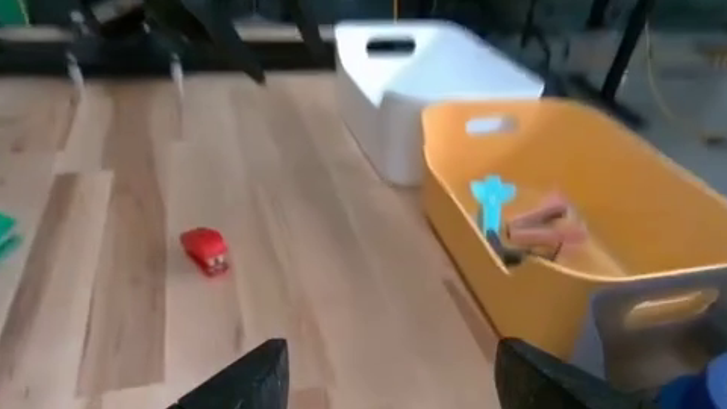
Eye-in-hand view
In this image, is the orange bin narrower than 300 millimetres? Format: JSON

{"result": true}

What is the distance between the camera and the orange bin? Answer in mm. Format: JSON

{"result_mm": 310}

